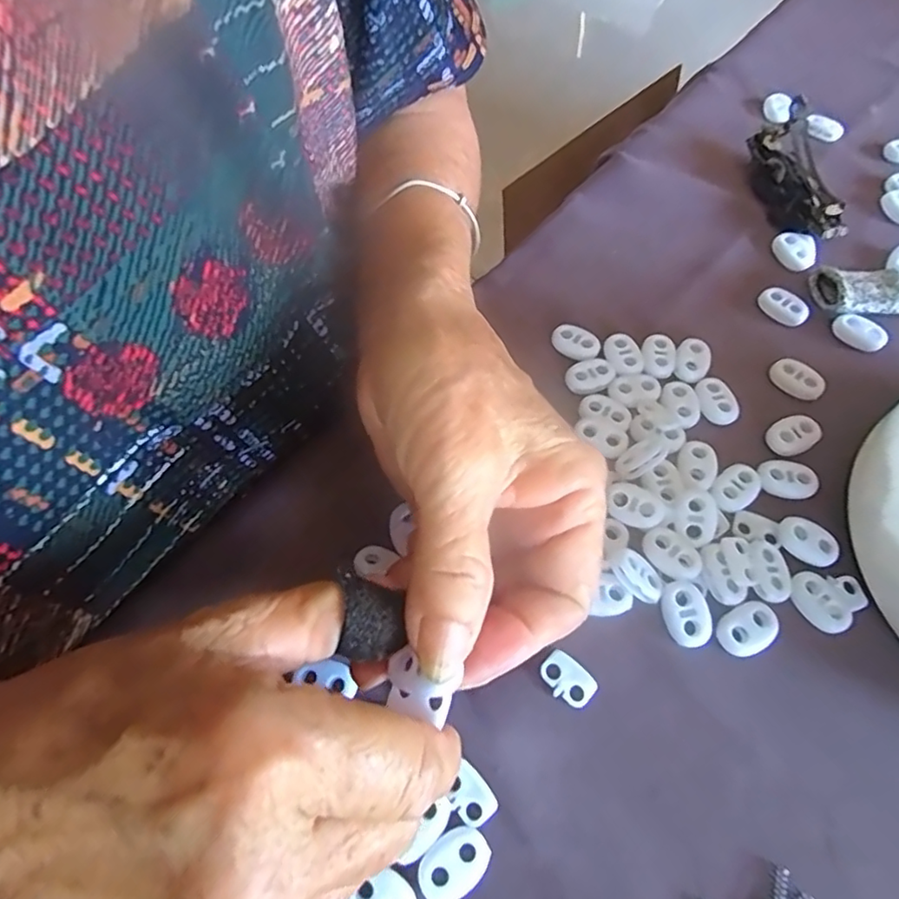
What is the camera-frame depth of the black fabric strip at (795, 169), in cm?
29.8
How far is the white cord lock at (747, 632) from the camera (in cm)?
20.2
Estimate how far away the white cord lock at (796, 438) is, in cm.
23.5
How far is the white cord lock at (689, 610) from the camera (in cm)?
20.2
